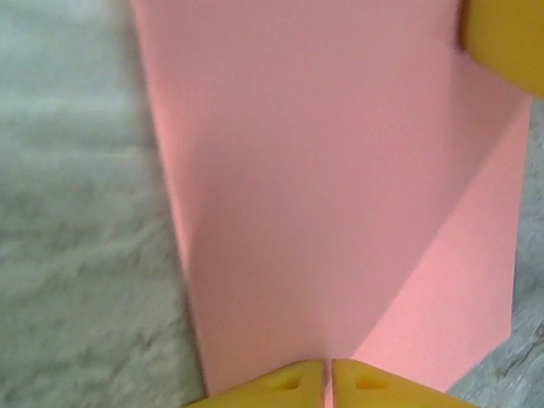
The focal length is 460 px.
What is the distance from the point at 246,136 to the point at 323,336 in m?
0.044

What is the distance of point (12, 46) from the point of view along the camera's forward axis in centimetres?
5.0

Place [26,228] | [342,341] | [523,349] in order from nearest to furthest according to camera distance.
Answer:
1. [26,228]
2. [342,341]
3. [523,349]

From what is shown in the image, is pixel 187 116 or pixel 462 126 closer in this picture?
pixel 187 116

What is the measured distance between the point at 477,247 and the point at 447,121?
0.131ft

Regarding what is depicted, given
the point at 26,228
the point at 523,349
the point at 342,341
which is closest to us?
the point at 26,228

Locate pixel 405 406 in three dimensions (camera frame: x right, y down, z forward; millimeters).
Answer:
(20, 31, 68)

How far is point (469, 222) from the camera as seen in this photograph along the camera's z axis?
0.110 m

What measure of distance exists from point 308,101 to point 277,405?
4.8 centimetres

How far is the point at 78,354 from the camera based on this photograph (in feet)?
0.206

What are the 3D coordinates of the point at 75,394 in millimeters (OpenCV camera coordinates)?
(-26, 26, 64)

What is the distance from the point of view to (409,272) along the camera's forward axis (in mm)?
100

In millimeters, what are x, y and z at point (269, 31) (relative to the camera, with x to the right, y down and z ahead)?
(0, -24, 65)

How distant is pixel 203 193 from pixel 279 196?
0.013 meters

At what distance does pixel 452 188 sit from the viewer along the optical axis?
0.102m

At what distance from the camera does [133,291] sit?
6.5 centimetres

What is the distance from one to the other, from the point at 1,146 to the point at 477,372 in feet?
0.460

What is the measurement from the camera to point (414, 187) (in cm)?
9.4

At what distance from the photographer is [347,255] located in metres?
0.087

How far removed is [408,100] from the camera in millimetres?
86
